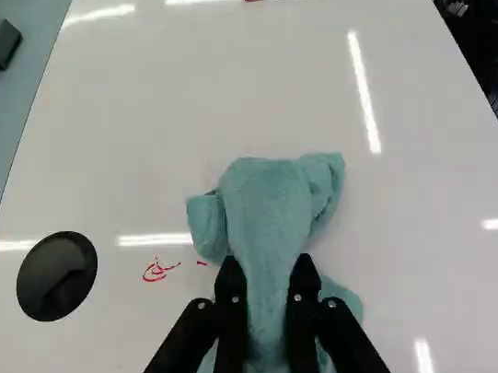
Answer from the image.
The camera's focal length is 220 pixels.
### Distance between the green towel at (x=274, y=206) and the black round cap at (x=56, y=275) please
24.6 cm

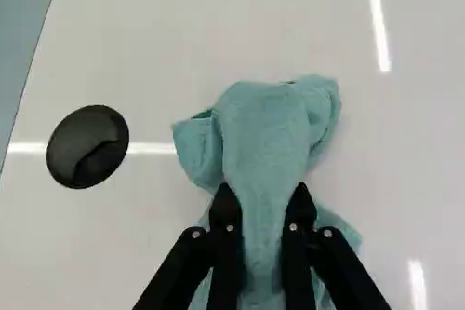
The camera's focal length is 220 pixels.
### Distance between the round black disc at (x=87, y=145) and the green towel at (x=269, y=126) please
20.7 cm

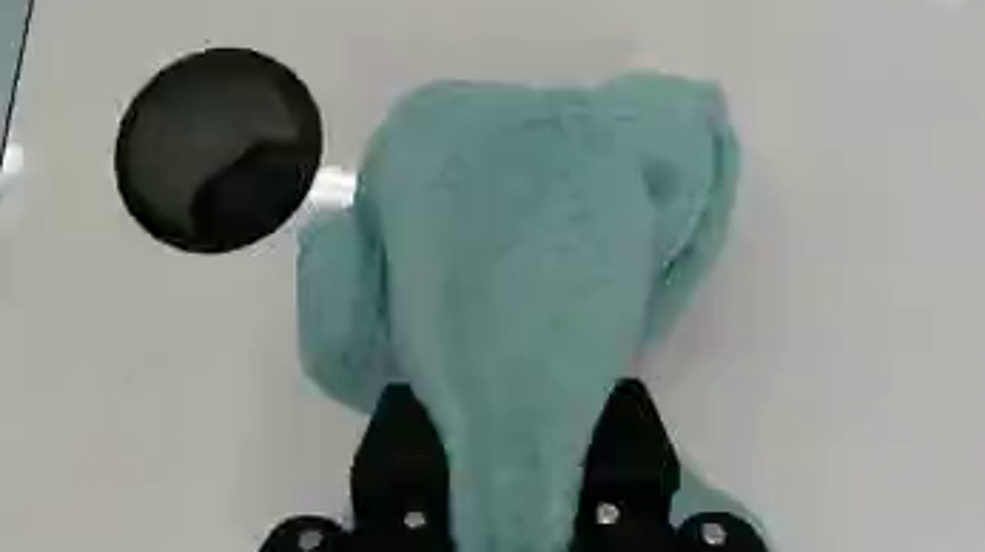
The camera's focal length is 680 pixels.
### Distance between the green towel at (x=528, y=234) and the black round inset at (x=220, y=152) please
19.9 cm

